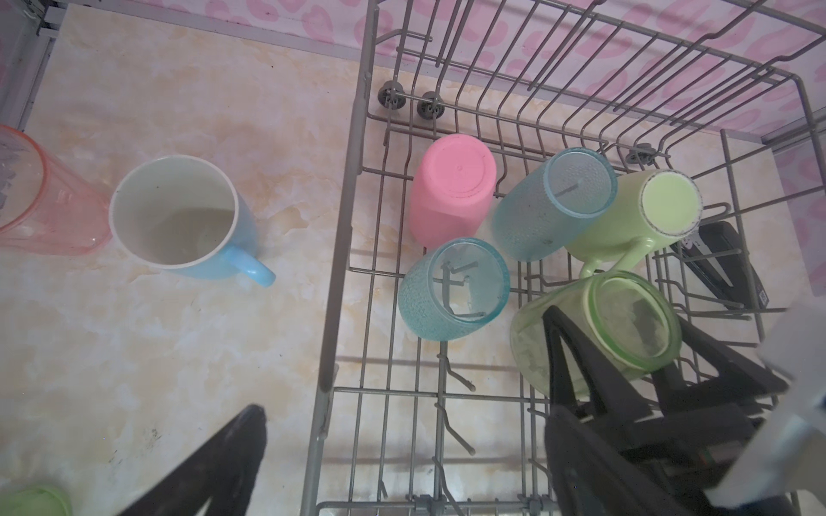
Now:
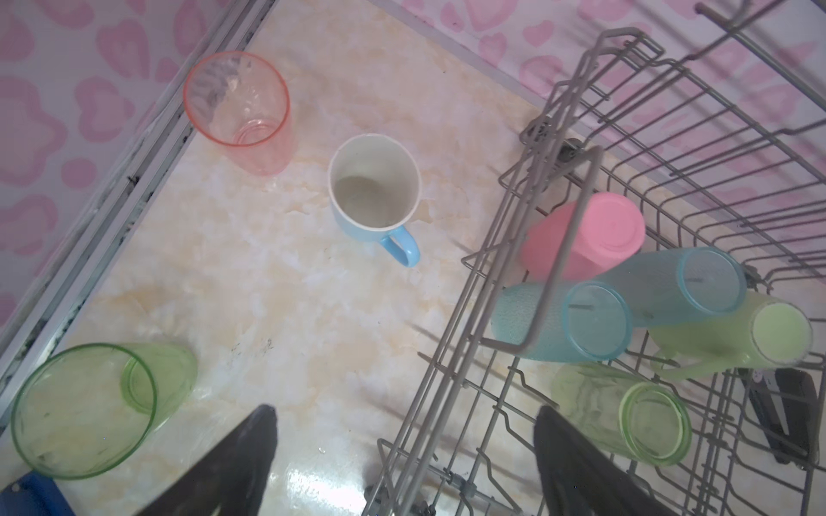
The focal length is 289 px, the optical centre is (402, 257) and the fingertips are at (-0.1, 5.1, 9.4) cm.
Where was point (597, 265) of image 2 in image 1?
[462, 217]
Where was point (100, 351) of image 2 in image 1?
out of view
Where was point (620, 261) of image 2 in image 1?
[488, 202]
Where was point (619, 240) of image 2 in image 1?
[471, 183]
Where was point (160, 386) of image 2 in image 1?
out of view
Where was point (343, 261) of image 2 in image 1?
[216, 307]
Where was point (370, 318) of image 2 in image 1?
[269, 355]
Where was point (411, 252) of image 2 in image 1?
[256, 272]
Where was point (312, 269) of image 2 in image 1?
[182, 331]
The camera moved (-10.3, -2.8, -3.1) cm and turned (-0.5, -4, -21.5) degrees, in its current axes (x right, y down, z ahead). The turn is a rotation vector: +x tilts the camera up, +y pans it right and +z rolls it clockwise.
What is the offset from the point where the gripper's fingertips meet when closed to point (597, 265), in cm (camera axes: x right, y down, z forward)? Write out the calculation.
Match in image 1: (462, 217)
Lens distortion: small
Corrected for the turn = (462, 217) rotated by (0.5, 4, 21.5) degrees = (494, 243)
Shift in x = 494 − 597 = -103 px
Pixels from centre = 494 − 402 = 92 px
Depth = (focal length × move right − pixels from centre × move ahead) / shift = (289 × (-10.3) − 92 × (-3.1)) / (-103) = (-2976.7 − (-285.2)) / (-103) = -2691.5 / (-103) = 26.1 cm
Right of the camera ≈ 17.8 cm
Down from the camera ≈ 0.6 cm
From the fingertips = (right, down, depth) − fingertips = (17.8, 0.6, 26.1) − (-0.1, 5.1, 9.4) = (17.9, -4.5, 16.7) cm
Would the fingertips close on that exact spot? no
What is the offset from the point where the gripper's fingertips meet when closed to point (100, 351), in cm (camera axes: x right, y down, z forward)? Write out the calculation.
Match in image 1: out of view, so can't triangulate
Depth ≈ 21.0 cm
Right of the camera ≈ -22.0 cm
Down from the camera ≈ 6.4 cm
From the fingertips = (right, down, depth) − fingertips = (-22.0, 6.4, 21.0) − (-0.1, 5.1, 9.4) = (-21.9, 1.3, 11.6) cm
Would the fingertips close on that exact spot? no
